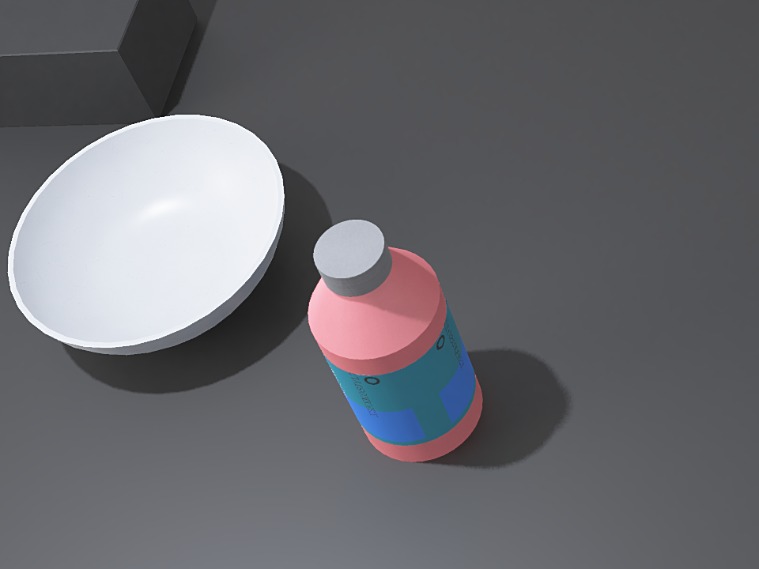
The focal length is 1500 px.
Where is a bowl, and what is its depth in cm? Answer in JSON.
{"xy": [148, 235], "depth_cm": 81.4}
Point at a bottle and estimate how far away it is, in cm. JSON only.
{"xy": [392, 344], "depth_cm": 62.0}
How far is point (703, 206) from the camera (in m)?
0.73
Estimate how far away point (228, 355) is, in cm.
75.6
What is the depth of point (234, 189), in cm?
80.4
